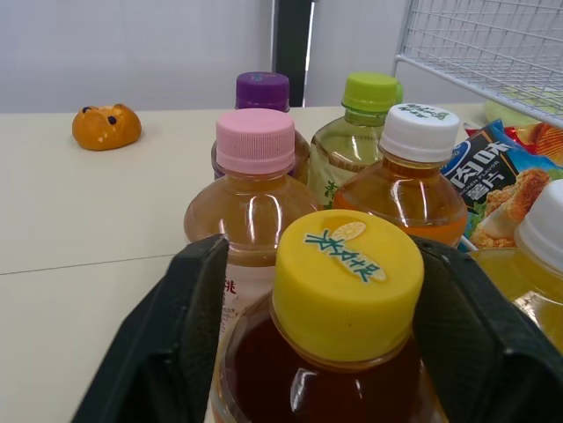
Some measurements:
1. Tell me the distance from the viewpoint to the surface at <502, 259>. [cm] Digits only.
10.7
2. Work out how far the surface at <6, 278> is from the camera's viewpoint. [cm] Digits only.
26.3
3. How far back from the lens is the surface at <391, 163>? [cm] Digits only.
15.0
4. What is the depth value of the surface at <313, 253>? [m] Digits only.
0.078
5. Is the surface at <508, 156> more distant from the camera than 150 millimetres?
Yes
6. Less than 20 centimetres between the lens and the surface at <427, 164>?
Yes
